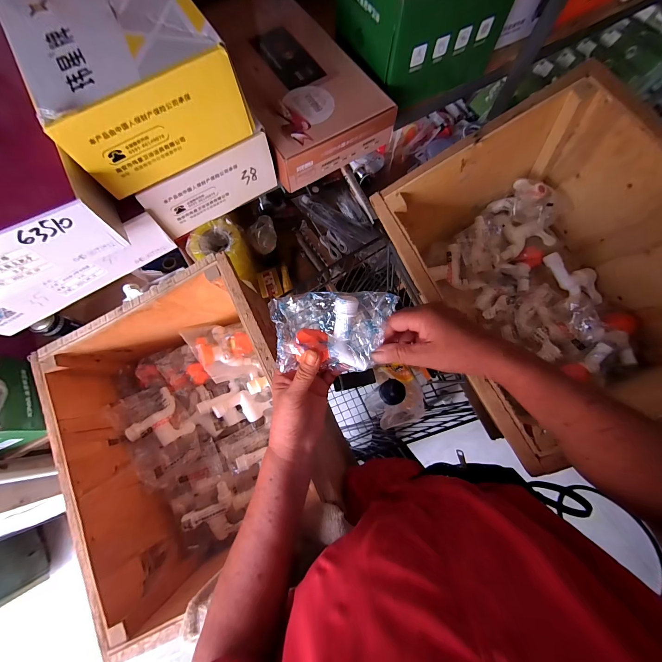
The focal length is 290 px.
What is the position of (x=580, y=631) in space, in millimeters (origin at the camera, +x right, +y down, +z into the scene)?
(145, 175, 167)

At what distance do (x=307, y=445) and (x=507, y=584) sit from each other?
0.662 ft

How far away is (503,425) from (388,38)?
1.697 ft

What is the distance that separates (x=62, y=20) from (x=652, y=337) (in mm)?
847

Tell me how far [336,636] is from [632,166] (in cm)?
59.3

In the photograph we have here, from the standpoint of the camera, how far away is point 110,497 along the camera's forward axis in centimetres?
43.6

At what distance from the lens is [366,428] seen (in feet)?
2.98

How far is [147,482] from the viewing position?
0.49m

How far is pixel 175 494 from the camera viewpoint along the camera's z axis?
0.51 m

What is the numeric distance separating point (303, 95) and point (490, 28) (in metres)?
0.30

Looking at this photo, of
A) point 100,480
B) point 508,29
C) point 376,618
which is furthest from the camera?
point 508,29

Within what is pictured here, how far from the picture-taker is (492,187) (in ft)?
1.67

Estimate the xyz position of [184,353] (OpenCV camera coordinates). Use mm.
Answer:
(-303, 45, 590)

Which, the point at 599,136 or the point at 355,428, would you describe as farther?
the point at 355,428

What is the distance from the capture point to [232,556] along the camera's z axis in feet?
0.97

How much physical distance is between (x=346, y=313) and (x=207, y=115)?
0.821ft

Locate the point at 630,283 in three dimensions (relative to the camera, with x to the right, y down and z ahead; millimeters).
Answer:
(480, -77, 458)

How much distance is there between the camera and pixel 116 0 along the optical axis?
0.939 ft

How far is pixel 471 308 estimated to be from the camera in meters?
0.58

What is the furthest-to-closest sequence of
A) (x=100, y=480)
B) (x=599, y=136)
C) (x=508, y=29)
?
(x=508, y=29) → (x=100, y=480) → (x=599, y=136)

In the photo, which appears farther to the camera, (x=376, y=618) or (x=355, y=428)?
(x=355, y=428)

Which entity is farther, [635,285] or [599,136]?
[635,285]

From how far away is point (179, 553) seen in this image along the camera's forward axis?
48.2 centimetres
